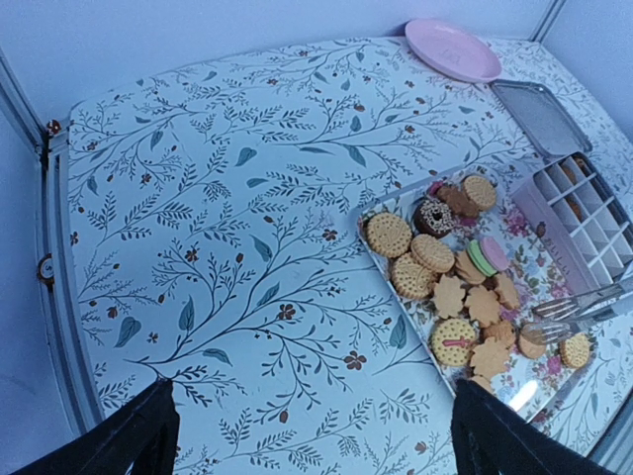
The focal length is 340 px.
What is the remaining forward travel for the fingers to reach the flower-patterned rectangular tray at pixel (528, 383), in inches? 4.9 in.
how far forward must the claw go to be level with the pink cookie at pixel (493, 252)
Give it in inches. 8.8 in.
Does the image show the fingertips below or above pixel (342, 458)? Above.
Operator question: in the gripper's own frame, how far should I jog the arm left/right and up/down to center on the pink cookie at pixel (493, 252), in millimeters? 191 mm to the right / 73 mm down.
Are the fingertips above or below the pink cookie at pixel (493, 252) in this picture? Below.
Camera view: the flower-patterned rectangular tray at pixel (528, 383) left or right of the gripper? Right.
